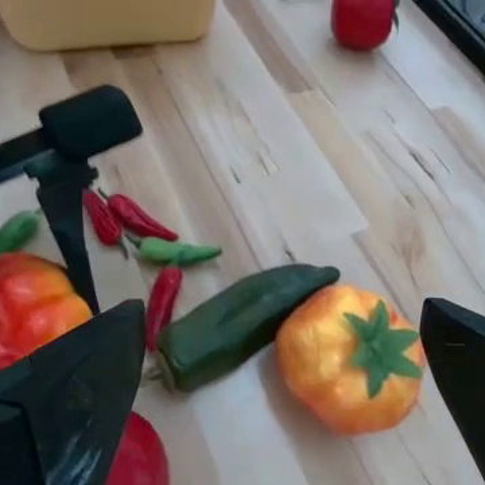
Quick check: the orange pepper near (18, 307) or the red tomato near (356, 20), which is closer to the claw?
orange pepper
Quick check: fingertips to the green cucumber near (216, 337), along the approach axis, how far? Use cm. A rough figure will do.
12
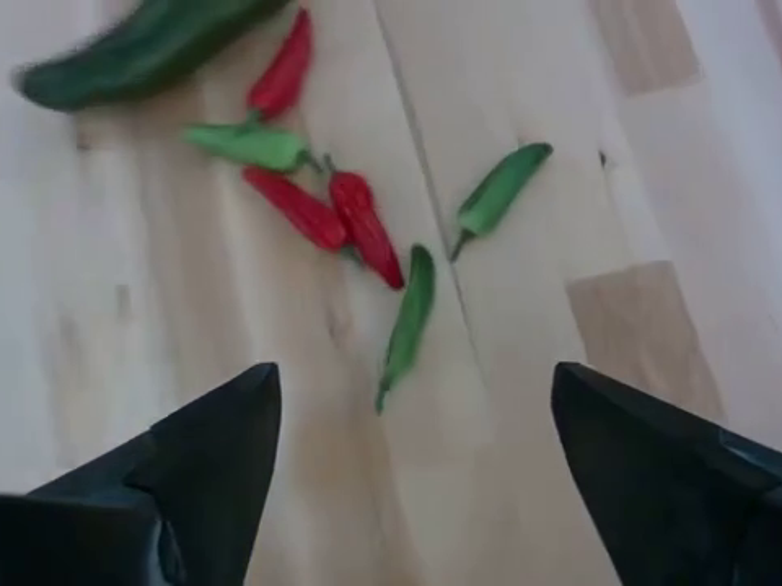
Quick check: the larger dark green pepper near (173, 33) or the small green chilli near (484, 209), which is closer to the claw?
small green chilli
